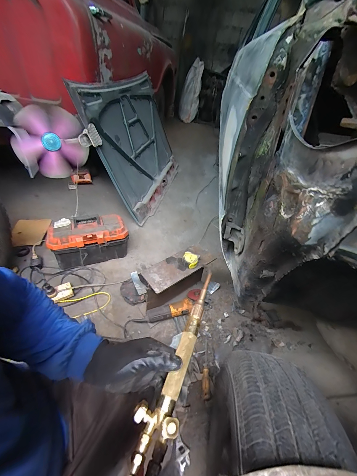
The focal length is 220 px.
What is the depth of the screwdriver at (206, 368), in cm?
84.0
